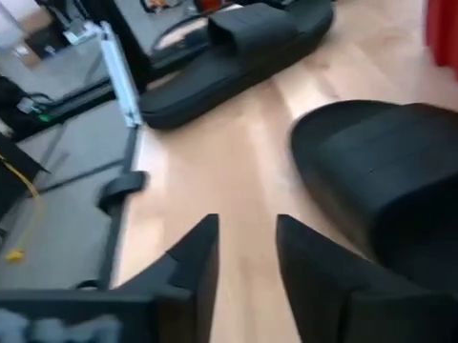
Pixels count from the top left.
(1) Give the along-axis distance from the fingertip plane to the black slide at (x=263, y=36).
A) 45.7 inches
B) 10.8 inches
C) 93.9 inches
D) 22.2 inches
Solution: B) 10.8 inches
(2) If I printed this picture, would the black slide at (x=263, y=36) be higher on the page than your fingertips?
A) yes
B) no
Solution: A) yes
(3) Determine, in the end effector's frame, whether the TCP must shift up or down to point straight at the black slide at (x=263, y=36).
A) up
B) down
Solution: A) up
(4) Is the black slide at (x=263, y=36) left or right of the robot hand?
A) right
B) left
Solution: A) right
